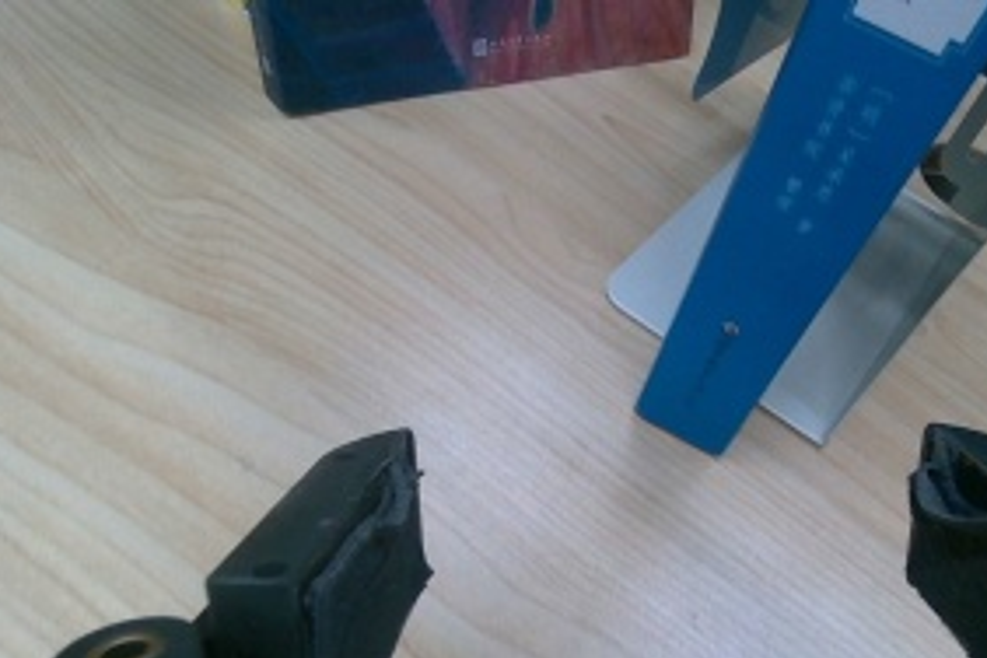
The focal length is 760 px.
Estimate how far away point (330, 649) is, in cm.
6.9
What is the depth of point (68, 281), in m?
0.203
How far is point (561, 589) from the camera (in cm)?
18.6
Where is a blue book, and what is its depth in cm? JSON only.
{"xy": [887, 57], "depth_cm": 11.9}
